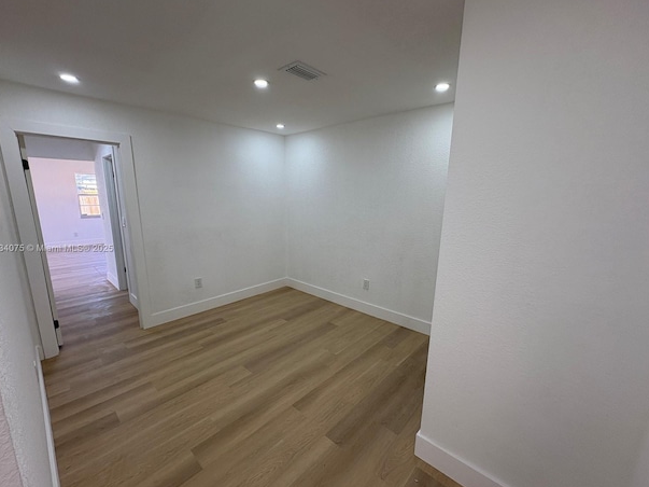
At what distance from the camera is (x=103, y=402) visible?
76.9 inches

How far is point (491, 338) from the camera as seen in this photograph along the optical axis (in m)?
1.29

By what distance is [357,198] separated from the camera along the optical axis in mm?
3456

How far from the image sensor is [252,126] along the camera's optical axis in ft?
11.8

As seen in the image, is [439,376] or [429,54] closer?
[439,376]

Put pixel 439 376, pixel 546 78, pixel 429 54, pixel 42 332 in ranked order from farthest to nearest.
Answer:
pixel 42 332, pixel 429 54, pixel 439 376, pixel 546 78

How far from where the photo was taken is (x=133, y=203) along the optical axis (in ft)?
9.33

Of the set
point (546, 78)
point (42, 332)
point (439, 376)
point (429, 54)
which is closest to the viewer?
point (546, 78)

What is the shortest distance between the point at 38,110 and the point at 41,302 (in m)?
1.70

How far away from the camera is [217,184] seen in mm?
3511

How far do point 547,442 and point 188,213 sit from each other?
143 inches

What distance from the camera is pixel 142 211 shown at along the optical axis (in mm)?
2922

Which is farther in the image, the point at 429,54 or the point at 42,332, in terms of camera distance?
the point at 42,332

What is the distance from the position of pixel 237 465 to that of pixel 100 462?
80 cm

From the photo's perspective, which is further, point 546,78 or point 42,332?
point 42,332

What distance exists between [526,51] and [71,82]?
10.2 feet

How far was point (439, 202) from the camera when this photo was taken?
111 inches

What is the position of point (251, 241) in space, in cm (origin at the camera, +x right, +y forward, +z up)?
(-111, 403, 1)

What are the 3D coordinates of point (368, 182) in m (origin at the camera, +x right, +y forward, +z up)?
(0.54, 3.33, 0.74)

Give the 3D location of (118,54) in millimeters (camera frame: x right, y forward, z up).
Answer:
(-1332, 1734, 1218)

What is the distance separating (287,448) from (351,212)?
262cm

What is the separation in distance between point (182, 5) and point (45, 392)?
2772mm

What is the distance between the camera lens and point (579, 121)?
1.03 meters
